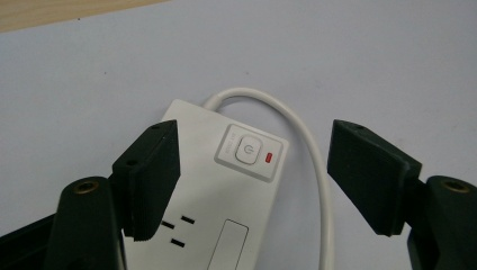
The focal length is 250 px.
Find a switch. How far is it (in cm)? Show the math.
Pixel: (249, 149)
Edge pixels: (243, 162), (253, 137)
Size in the image = √((253 − 243)² + (162 − 137)²) = 27 px
Actual size ≈ 1.8 cm
Depth = focal length × actual size / size in the image = 250 × 1.8 / 27 = 16.7 cm
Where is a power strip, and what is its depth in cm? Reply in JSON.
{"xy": [207, 239], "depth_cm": 13.2}
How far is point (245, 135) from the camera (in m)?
0.16
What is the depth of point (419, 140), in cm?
20.1
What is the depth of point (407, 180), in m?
0.07
